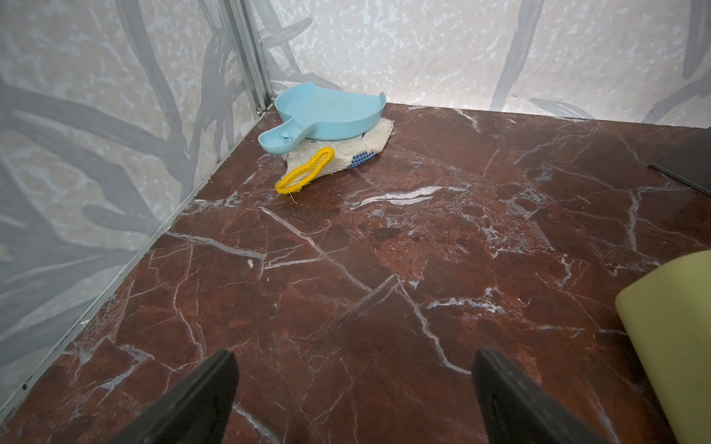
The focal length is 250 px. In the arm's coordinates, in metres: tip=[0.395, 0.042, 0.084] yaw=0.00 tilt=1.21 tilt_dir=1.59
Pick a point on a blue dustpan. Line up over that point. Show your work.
Blue dustpan: pixel (327, 113)
Where the gripper would land: (358, 399)
Gap right in the image ≈ -0.040 m
Gap up in the image ≈ 0.312 m
Image right, in the arm's axes = (cos(yaw), sin(yaw)) = (cos(0.00), sin(0.00)) = (1.000, 0.000)
Image up, in the arm's axes = (-sin(yaw), cos(yaw)) = (0.000, 1.000)
Move = gap right × image right + gap up × image up = -0.040 × (1.000, 0.000) + 0.312 × (0.000, 1.000) = (-0.040, 0.312) m
Target = tip + move = (0.395, 0.042) + (-0.040, 0.312) = (0.355, 0.354) m
Distance to move = √((-0.040)² + 0.312²) = 0.315 m
Lined up already (within 0.02 m)? 0.315 ≥ 0.02, so no
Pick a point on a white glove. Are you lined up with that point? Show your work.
White glove: pixel (346, 154)
Where the gripper would land: (358, 399)
Gap right in the image ≈ -0.011 m
Gap up in the image ≈ 0.225 m
Image right, in the arm's axes = (cos(yaw), sin(yaw)) = (cos(0.00), sin(0.00)) = (1.000, 0.000)
Image up, in the arm's axes = (-sin(yaw), cos(yaw)) = (0.000, 1.000)
Move = gap right × image right + gap up × image up = -0.011 × (1.000, 0.000) + 0.225 × (0.000, 1.000) = (-0.011, 0.225) m
Target = tip + move = (0.395, 0.042) + (-0.011, 0.225) = (0.384, 0.267) m
Distance to move = √((-0.011)² + 0.225²) = 0.225 m
Lined up (within 0.02 m)? 0.225 ≥ 0.02, so no
